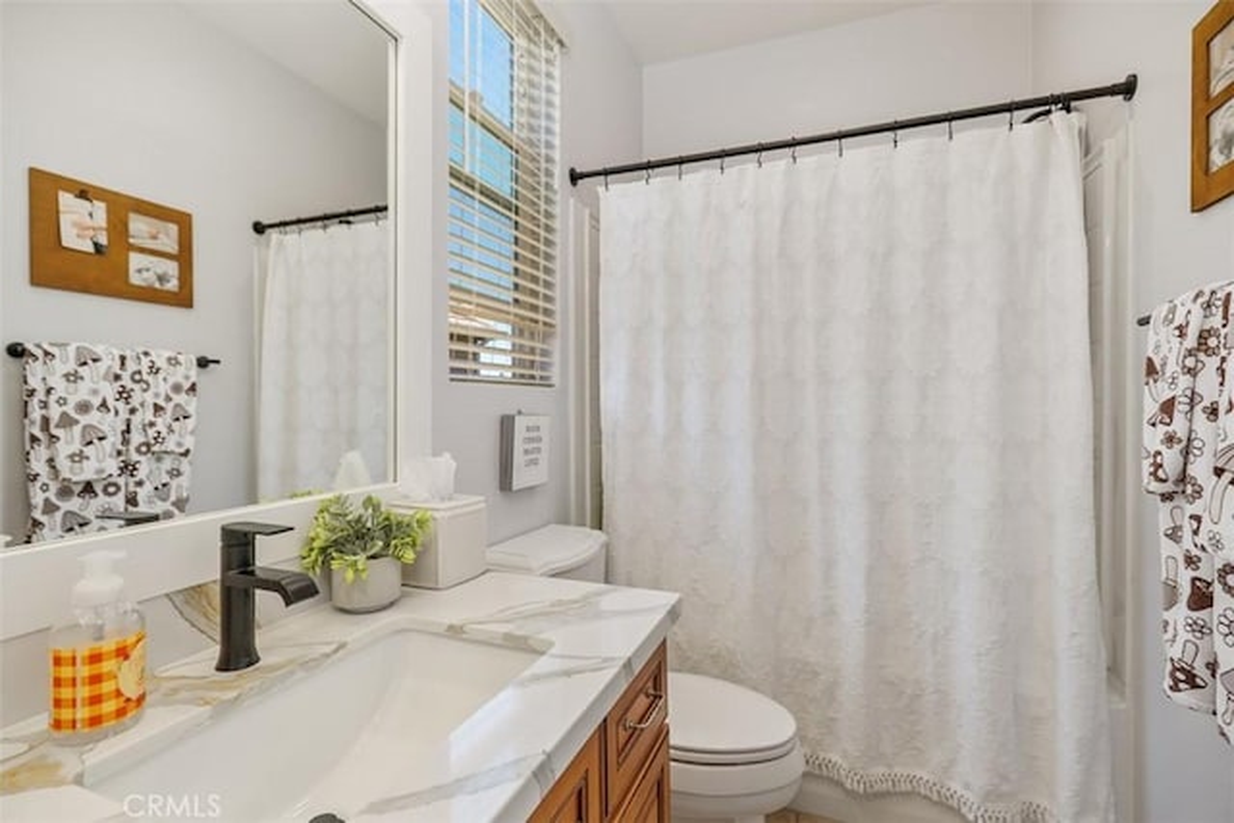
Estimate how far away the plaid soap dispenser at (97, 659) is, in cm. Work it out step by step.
Edges: (99, 552), (96, 741)
True span ≈ 19.1 cm
Apparent span = √((99 - 96)² + (741 - 552)²) = 189 px
Focal length ≈ 560 px
Depth = focal length × true span / apparent span = 560 × 19.1 / 189 = 56.6 cm
